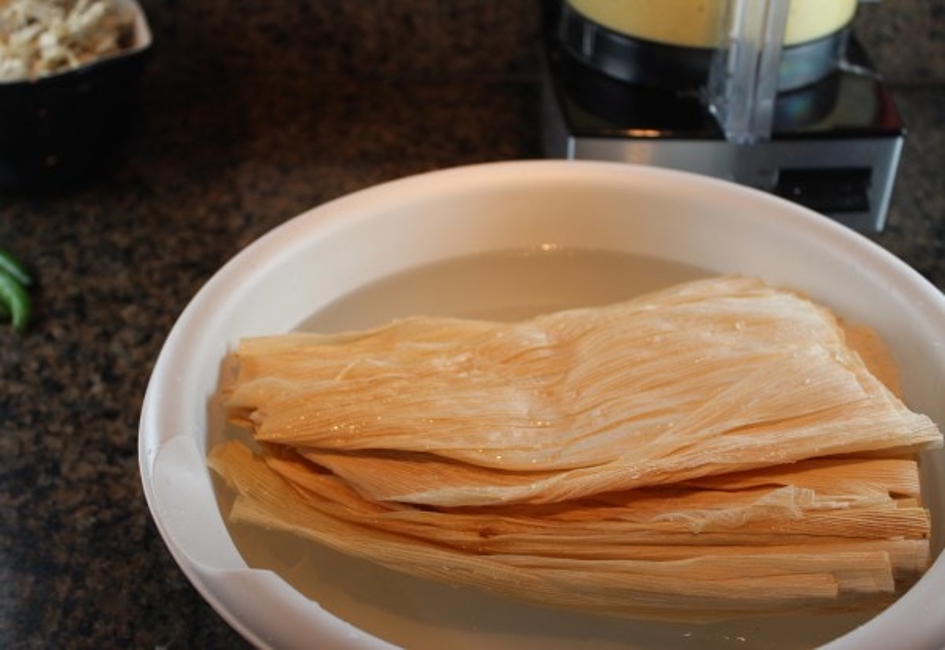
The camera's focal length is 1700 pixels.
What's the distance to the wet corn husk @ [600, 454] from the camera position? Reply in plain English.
It's about 510 mm away.
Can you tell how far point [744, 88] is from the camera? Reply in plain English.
Depth: 648 mm.
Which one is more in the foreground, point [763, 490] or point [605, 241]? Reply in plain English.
Point [763, 490] is nearer the lens.
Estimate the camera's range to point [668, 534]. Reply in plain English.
497 mm, roughly.
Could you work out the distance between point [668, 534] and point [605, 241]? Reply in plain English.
Best guess: 170 mm.
